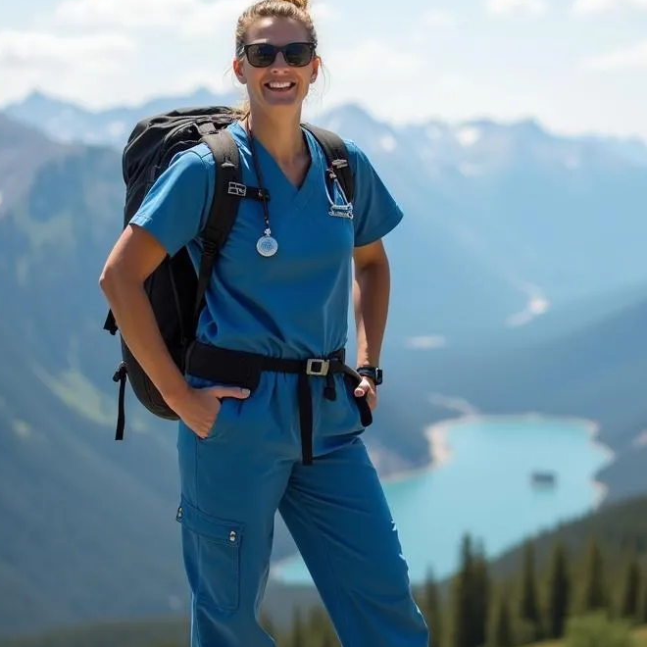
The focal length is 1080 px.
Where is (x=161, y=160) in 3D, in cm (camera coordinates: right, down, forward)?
(-98, -99, 666)

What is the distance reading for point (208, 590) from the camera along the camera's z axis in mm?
6594

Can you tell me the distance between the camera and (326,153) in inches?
275

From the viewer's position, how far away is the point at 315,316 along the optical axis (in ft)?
21.4

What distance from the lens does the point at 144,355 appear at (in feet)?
20.3

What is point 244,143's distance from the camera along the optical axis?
659 centimetres

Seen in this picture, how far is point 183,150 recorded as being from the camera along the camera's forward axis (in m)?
6.54

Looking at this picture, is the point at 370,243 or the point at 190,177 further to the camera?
the point at 370,243

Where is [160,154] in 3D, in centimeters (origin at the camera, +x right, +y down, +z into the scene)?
(-99, -103, 668)

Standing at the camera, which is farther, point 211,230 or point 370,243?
point 370,243

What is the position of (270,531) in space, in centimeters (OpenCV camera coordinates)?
(-33, 129, 672)

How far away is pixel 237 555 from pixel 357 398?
1238mm

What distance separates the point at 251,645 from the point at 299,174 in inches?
115

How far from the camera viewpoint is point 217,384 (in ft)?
20.9

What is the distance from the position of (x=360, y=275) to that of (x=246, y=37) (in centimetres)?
199

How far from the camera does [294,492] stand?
22.4 ft

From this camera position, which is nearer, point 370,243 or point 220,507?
point 220,507

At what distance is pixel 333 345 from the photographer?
6728 millimetres

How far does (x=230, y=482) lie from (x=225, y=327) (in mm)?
916

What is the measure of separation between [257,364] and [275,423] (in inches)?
14.6

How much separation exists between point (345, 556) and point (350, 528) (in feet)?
0.62
